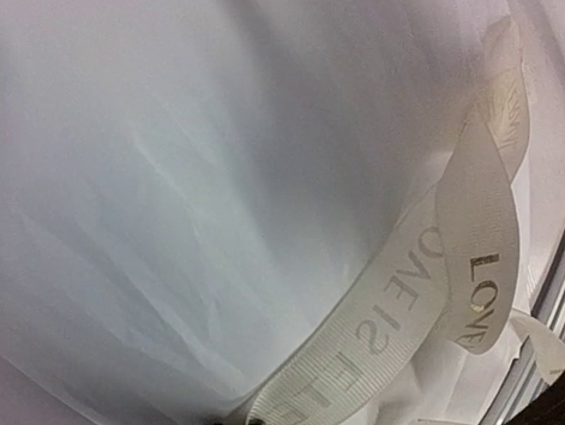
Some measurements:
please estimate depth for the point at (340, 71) 16.8 cm
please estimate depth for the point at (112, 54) 11.6 cm
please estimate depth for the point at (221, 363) 13.2 cm
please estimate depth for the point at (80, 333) 10.8 cm
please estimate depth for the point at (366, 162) 17.4 cm
